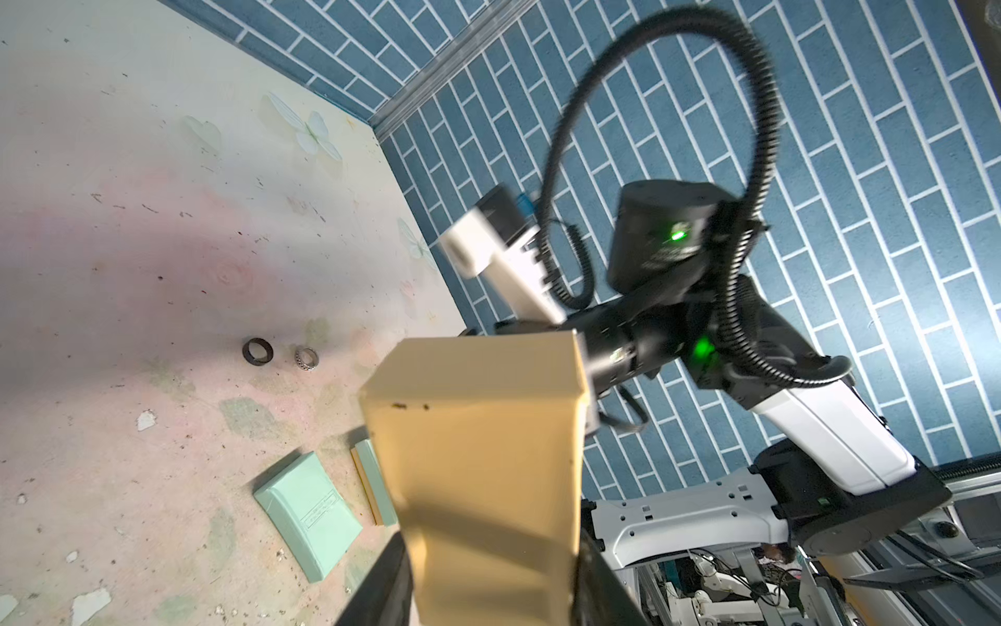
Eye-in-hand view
Q1. Give me the longest visible dimension of the mint-green lift-off lid box at 307,509.
A1. Looks like 3.3 inches.

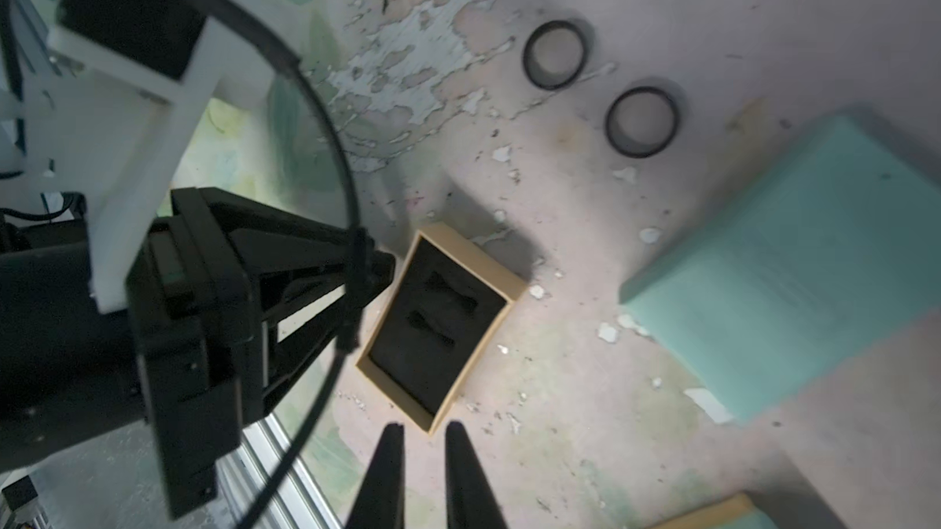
Q2. Give me the longest visible dimension of the tan box at 461,251.
A2. Looks like 3.1 inches.

